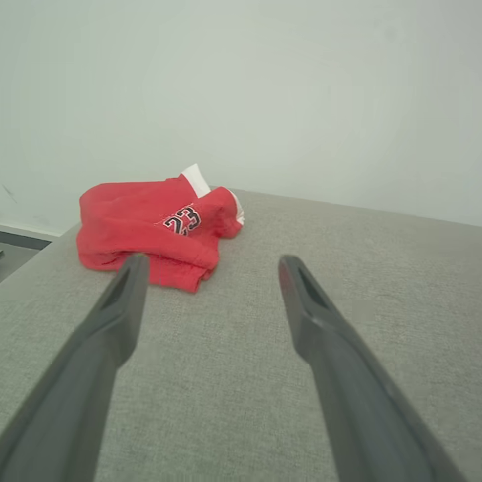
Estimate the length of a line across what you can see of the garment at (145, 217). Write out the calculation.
Physical size ~ 18.0 cm
Endpoints: (80, 202), (232, 237)
Size in the image = sqrt((232 - 80)**2 + (237 - 202)**2) = 156 px
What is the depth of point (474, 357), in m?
0.239
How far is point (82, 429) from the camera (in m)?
0.062
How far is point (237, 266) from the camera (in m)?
0.332
